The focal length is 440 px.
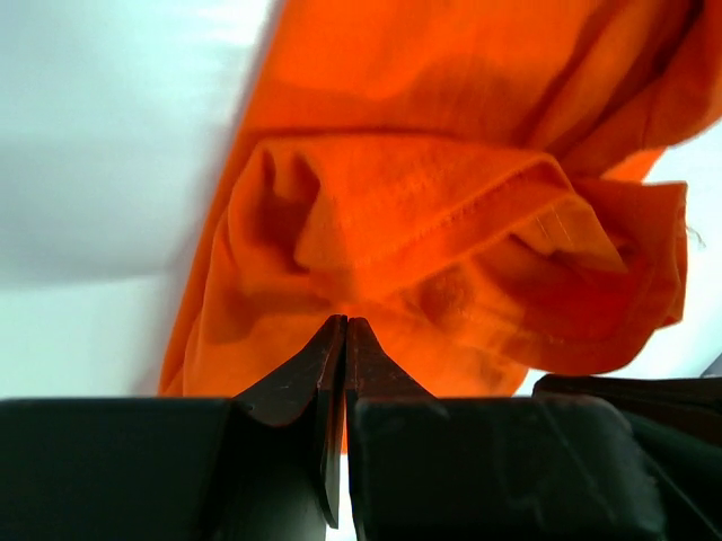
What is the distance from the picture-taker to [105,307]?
13.1 centimetres

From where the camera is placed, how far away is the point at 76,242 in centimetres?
11.5

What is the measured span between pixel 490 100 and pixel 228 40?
0.284 ft

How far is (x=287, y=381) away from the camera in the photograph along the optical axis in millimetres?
89

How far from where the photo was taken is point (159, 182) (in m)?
0.116

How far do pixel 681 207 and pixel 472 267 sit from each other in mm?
77

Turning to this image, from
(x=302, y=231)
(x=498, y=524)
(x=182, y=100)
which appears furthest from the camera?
(x=302, y=231)

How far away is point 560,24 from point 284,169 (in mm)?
99

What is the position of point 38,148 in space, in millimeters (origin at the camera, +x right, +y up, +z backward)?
(-73, 29, -98)

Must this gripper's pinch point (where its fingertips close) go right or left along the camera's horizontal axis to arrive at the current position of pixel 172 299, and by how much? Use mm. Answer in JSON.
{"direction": "left", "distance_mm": 55}

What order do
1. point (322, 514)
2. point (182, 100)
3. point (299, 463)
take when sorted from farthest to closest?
point (182, 100), point (322, 514), point (299, 463)

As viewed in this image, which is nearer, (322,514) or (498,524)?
(498,524)

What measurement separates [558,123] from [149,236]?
14.1 centimetres

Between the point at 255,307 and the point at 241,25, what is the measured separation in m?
0.082

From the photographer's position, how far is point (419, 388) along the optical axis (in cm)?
8.5

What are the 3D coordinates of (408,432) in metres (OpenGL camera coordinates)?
(0.003, -0.011, -0.032)

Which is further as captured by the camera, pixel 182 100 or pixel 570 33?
pixel 570 33

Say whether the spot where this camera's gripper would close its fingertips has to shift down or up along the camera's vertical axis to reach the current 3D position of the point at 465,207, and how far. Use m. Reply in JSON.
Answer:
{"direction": "up", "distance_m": 0.038}

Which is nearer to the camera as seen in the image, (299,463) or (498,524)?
(498,524)

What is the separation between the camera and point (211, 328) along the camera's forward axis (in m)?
0.142

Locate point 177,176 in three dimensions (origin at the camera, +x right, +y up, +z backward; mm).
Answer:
(-50, 27, -117)

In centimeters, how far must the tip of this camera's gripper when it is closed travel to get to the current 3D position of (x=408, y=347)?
4.1

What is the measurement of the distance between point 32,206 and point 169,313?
5.1 cm

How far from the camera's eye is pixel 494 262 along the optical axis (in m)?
0.173

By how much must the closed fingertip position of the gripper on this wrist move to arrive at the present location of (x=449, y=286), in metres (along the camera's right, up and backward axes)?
(0.037, 0.013, -0.011)

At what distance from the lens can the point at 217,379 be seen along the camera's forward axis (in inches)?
6.02

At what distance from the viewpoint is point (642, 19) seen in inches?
5.61
